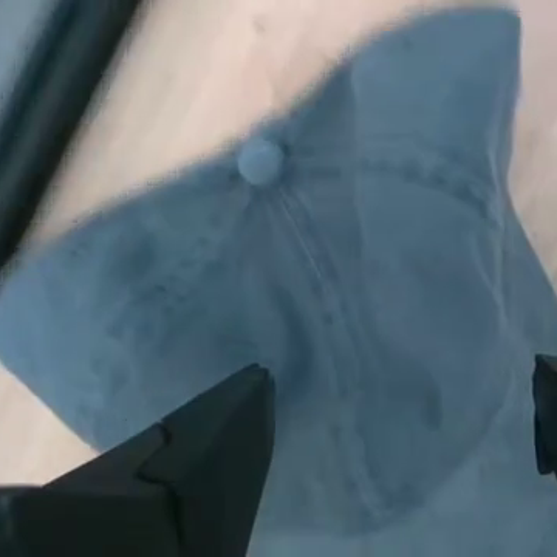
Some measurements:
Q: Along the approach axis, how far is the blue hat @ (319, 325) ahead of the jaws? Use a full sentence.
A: The forward distance from the fingertips along the gripper's pointing direction to the blue hat @ (319, 325) is 1.6 in.
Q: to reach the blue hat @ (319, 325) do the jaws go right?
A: No.
